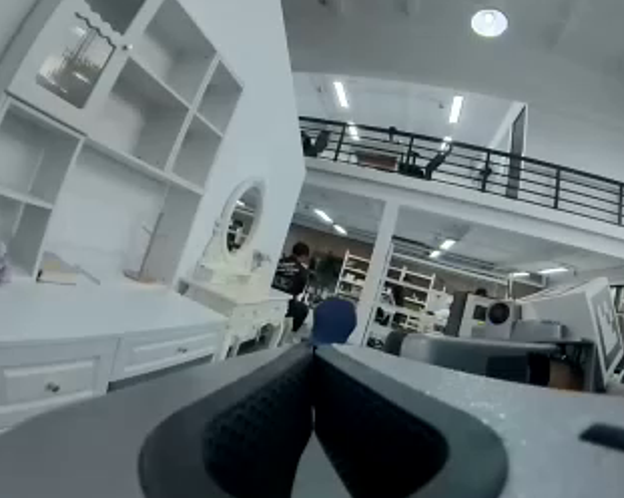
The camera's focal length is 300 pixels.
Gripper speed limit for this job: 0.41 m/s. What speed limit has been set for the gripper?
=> 0.41 m/s
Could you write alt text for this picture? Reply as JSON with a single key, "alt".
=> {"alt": "Tilted view past dark gripper fingers of a room with white furniture, a person in dark clothes and an upper level with a railing"}
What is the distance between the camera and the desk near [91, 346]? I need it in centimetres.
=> The camera sees the desk near [91, 346] at a depth of 68 cm.
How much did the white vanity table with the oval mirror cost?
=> The photo can't tell me what the vanity table cost.
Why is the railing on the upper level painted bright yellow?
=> It isn't yellow; the railing is black.
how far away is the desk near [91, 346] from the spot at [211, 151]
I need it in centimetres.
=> The direct distance between the spot at [211, 151] and the desk near [91, 346] works out to 110 cm.
